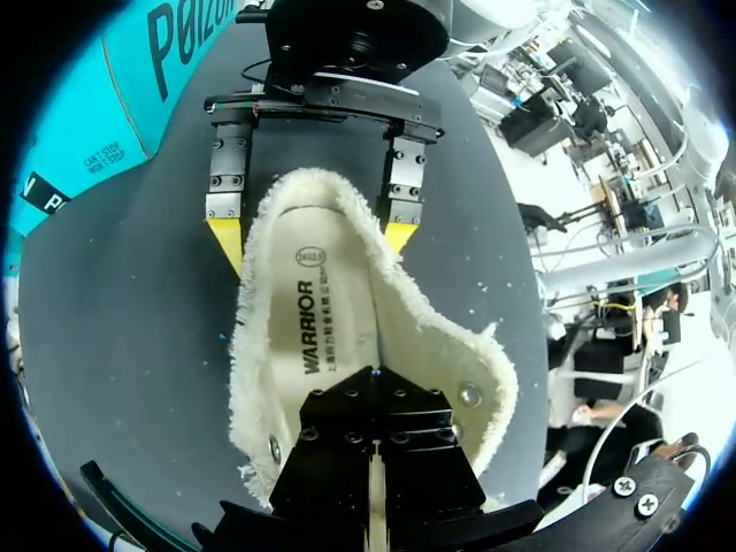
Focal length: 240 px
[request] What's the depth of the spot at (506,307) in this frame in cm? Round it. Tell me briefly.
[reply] Approximately 22 centimetres.
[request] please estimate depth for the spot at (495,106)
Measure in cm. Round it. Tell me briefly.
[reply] The spot at (495,106) sits about 135 centimetres away.
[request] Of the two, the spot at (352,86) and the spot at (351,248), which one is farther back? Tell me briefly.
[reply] The spot at (351,248) is more distant.
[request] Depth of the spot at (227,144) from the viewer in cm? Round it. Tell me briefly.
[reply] The camera is 9 centimetres from the spot at (227,144).
